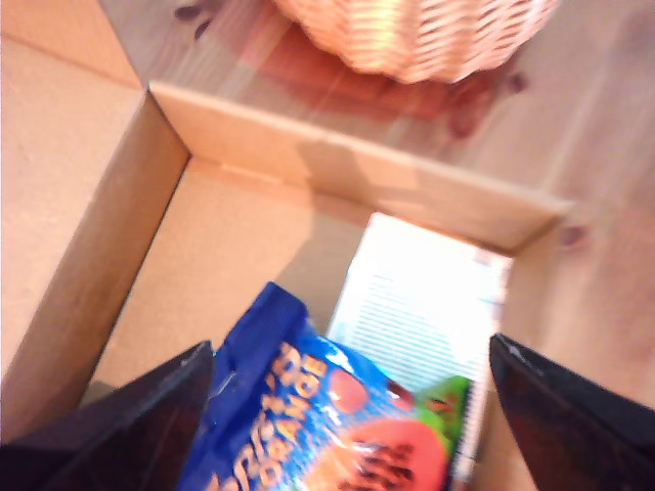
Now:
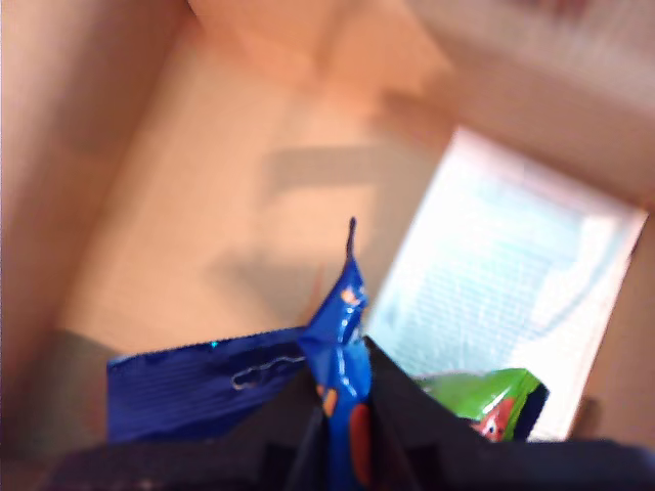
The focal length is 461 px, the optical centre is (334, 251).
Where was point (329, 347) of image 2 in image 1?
moved
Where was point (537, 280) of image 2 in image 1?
[449, 322]
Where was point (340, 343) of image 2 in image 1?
moved
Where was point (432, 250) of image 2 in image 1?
[366, 302]
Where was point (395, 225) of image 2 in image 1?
[337, 284]
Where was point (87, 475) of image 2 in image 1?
on the gripper
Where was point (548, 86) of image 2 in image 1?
[429, 180]
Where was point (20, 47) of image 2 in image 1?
[49, 166]
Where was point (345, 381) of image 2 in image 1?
moved
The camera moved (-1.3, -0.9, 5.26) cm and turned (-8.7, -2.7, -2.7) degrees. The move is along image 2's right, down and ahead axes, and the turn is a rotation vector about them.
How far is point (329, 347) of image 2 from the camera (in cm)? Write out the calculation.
Match in image 1: it moved, so can't triangulate
Depth by eye ≈ 9.1 cm
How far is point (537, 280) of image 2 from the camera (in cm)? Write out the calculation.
Match in image 1: (449, 322)
Lens distortion: small
Corrected for the turn = (449, 322) rotated by (8.7, 2.7, 2.7) degrees = (469, 258)
Parallax in x = 469 − 537 = -68 px
Pixels from centre = 469 − 334 = 135 px
Depth = (focal length × move right − pixels from centre × move ahead) / parallax = (461 × (-1.3) − 135 × 5.26) / (-68) = (-599.3 − 710.1) / (-68) = -1309.4 / (-68) = 19.3 cm
